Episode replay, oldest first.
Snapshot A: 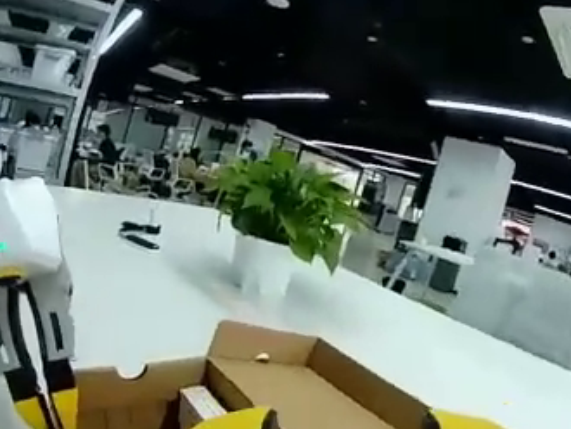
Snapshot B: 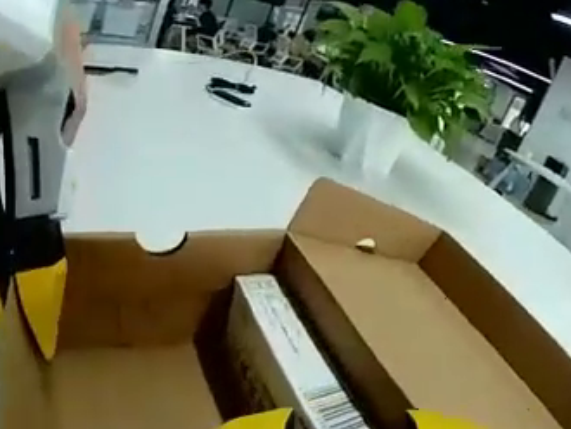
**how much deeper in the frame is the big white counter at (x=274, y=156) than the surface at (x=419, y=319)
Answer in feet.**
By about 1.3 ft.

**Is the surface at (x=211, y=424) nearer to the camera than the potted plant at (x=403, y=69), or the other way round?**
The surface at (x=211, y=424), it seems.

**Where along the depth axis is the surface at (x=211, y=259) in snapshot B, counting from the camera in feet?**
The surface at (x=211, y=259) in snapshot B sits about 0.7 ft away.

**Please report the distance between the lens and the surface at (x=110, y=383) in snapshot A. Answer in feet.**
Around 0.8 ft.

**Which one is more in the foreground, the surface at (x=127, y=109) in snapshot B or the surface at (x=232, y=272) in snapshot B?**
The surface at (x=232, y=272) in snapshot B is closer.

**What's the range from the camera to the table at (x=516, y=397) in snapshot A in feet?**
1.7 ft or so.

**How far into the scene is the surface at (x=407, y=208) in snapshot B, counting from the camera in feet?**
Somewhere near 1.9 ft.

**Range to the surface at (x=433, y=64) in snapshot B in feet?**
The surface at (x=433, y=64) in snapshot B sits about 1.8 ft away.

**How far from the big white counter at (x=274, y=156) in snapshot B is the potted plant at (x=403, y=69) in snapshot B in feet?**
~0.9 ft

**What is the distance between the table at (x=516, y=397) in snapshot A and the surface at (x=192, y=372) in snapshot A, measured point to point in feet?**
approx 2.0 ft

